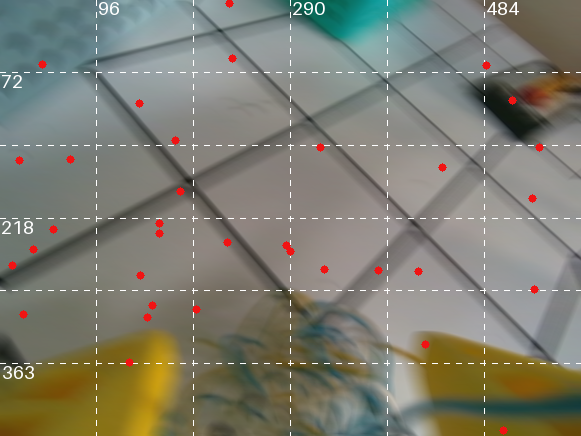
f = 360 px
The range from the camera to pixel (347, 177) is 23cm.
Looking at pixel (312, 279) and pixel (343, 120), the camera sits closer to pixel (312, 279).
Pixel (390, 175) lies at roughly 25cm from the camera.
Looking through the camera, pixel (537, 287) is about 24cm away.
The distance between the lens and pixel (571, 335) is 22cm.
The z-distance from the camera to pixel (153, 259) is 16cm.
